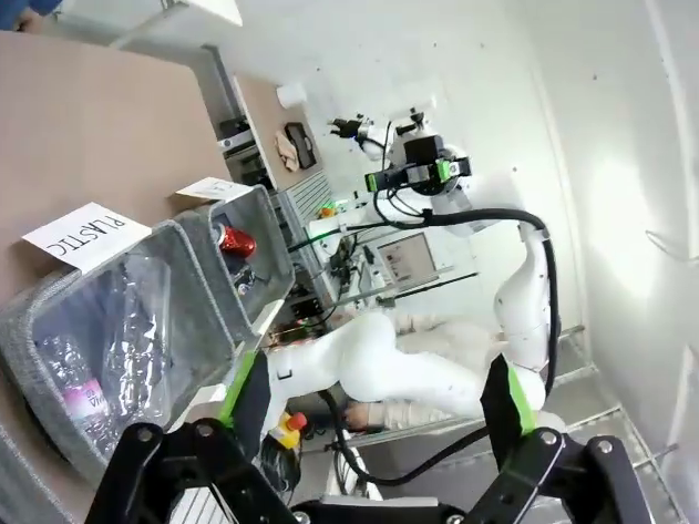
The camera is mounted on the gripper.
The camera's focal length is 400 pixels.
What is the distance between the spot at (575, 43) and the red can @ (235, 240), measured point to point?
Estimated: 268.8 centimeters.

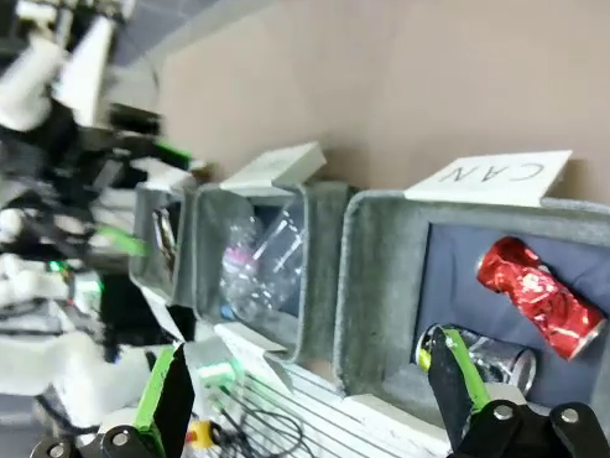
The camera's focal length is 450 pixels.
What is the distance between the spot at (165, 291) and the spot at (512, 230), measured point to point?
Estimated: 70.1 centimeters.

